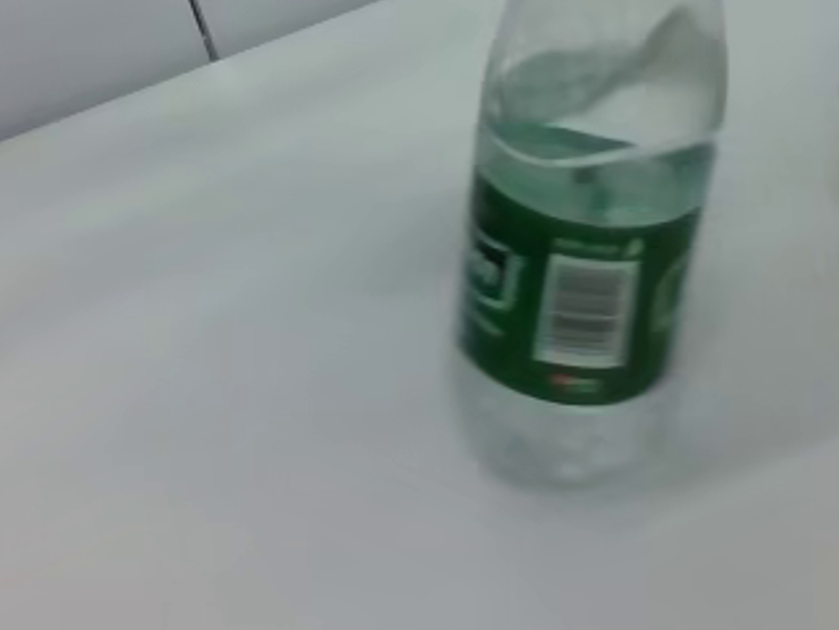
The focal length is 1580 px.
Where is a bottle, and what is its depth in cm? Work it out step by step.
Pixel: (610, 56)
Endpoints: (481, 114), (713, 156)
Size in pixels = sqrt((713 - 481)^2 + (156 - 114)^2) = 236 px
Physical size ≈ 5.7 cm
Depth = focal length * physical size / size in pixels = 1580 * 5.7 / 236 = 38.2 cm
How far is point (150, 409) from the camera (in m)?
0.523
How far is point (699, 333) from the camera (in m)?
0.478
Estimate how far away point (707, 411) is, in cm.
43.7
